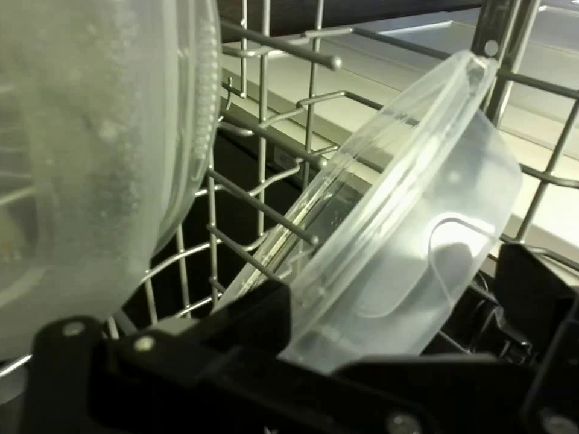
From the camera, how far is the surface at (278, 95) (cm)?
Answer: Approximately 51.8 centimeters.
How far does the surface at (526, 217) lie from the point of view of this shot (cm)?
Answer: Approximately 23.2 centimeters.
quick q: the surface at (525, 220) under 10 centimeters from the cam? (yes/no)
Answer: No.
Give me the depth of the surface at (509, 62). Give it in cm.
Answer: Approximately 22.6 centimeters.
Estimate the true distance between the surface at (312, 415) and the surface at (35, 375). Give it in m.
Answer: Approximately 0.055 meters.
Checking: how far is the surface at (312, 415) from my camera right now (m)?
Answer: Approximately 0.077 meters.
